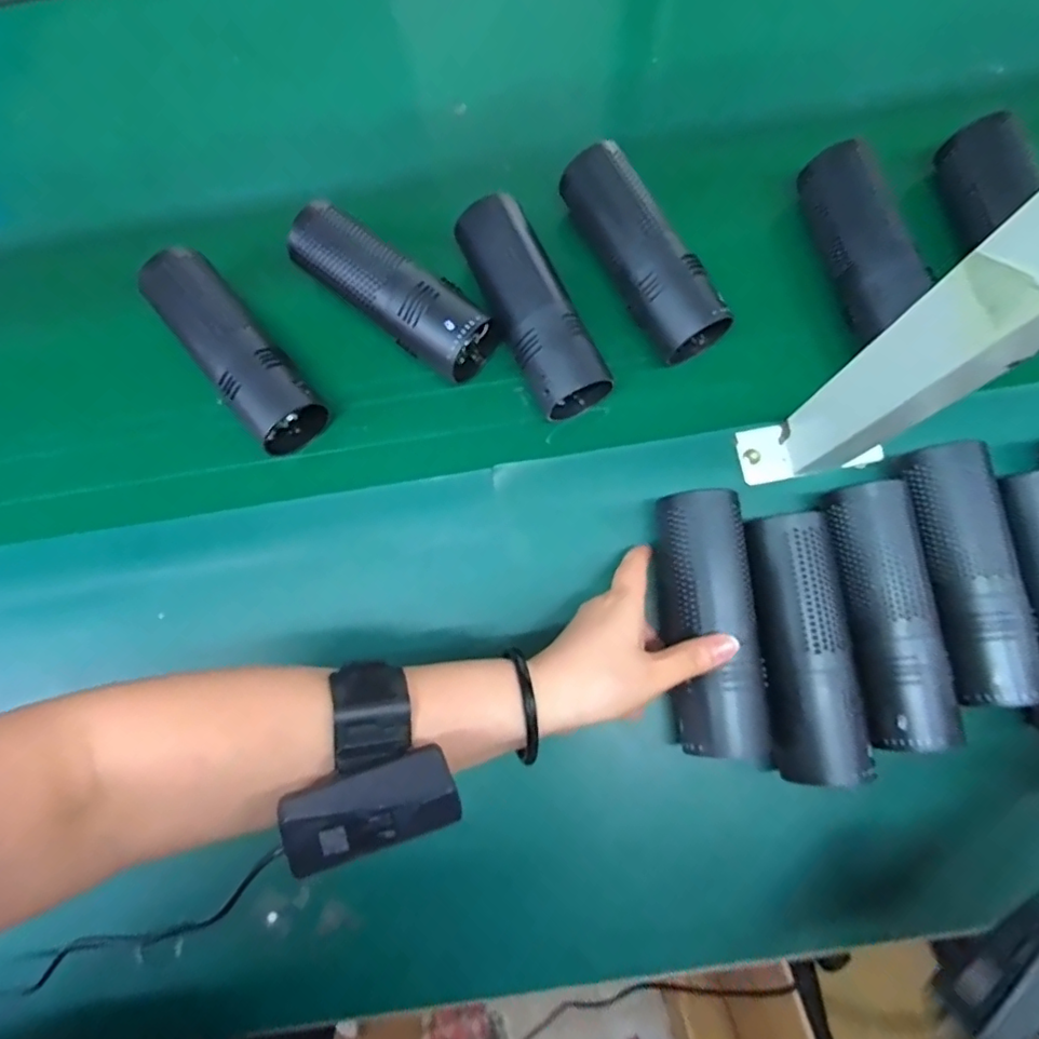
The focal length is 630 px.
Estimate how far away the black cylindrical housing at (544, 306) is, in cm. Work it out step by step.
Edges: (476, 200), (585, 410)
Actual size ≈ 17.1 cm
Size in pixels = √((585 - 476)² + (410 - 200)²) = 237 px
Depth = focal length × actual size / size in pixels = 630 × 17.1 / 237 = 45.5 cm
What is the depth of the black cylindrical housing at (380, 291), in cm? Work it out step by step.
Edges: (293, 220), (487, 358)
Actual size ≈ 17.5 cm
Size in pixels = √((487 - 293)² + (358 - 220)²) = 238 px
Depth = focal length × actual size / size in pixels = 630 × 17.5 / 238 = 46.3 cm
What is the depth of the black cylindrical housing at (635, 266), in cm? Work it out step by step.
Edges: (579, 153), (704, 350)
Actual size ≈ 17.1 cm
Size in pixels = √((704 - 579)² + (350 - 153)²) = 233 px
Depth = focal length × actual size / size in pixels = 630 × 17.1 / 233 = 46.2 cm
